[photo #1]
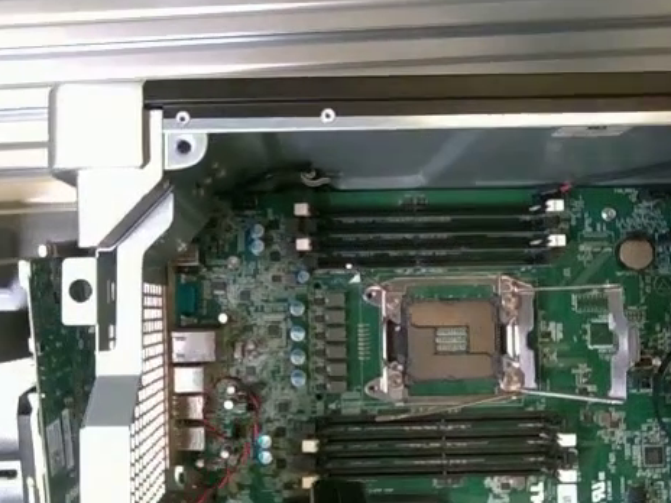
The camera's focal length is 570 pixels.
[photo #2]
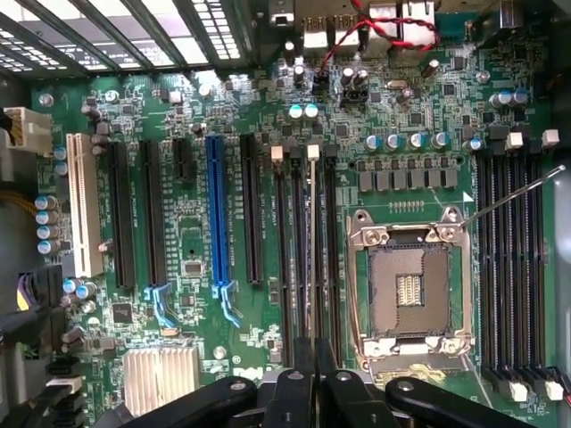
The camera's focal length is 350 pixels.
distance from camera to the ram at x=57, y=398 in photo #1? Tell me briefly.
Close to 274 mm.
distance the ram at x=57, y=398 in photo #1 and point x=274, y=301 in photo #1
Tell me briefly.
About 131 mm apart.
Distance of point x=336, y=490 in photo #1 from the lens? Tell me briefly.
139 mm or so.
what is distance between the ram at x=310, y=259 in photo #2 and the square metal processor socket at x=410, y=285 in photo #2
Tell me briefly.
It comes to 65 mm.
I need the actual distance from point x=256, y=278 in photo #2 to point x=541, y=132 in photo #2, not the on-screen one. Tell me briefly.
About 197 mm, straight-line.
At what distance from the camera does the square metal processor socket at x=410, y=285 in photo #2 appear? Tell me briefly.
I'd estimate 219 mm.
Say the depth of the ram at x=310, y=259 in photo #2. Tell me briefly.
I'd say 218 mm.
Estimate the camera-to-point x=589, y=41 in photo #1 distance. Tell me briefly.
About 386 mm.
